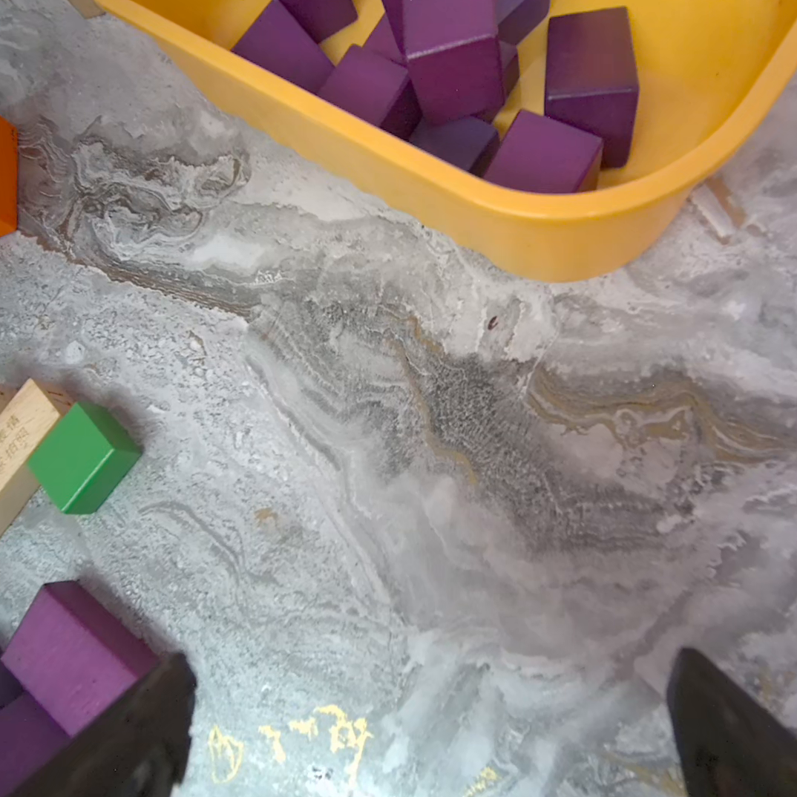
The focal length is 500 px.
Considering the purple brick near 370,84 and the yellow-orange storage bin near 726,19, the one nearest the gripper tips turns out to be the purple brick.
Before approaching the purple cube near 593,75, the arm must first move 6 centimetres right and 10 centimetres up.
The purple cube near 593,75 lies ahead of the gripper tips, along the gripper axis, by 13 centimetres.
